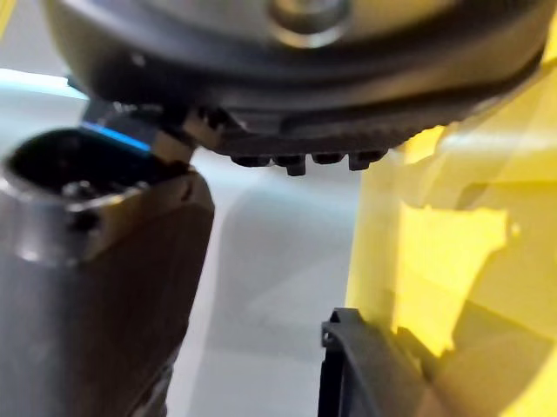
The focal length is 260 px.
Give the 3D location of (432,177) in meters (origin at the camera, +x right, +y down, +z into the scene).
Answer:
(0.065, -0.016, 0.117)

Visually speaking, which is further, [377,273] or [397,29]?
[377,273]

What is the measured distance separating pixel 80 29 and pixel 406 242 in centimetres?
11.7

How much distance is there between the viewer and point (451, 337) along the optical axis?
86 millimetres

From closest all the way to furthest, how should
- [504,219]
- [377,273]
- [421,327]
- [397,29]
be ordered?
[397,29]
[504,219]
[421,327]
[377,273]

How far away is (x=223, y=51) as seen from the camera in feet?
0.149

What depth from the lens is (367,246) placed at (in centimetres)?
13.4

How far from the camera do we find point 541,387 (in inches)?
2.43

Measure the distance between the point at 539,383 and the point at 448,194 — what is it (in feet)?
0.211

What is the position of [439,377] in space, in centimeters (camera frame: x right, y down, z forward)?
(5.0, 5.3, 8.6)

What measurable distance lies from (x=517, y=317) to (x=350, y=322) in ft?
0.189

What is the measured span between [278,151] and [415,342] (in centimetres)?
8.6

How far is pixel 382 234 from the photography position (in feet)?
0.412

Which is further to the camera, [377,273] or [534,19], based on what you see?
[377,273]

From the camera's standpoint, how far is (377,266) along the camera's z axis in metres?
0.126

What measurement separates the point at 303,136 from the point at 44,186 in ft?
0.173

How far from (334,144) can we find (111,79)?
0.174ft

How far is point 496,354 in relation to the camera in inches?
2.91

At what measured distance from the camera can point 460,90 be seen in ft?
0.178

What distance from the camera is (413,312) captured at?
0.101 metres

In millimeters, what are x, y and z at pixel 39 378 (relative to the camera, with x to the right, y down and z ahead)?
(-41, 27, 43)

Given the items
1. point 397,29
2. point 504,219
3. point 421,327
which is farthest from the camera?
point 421,327
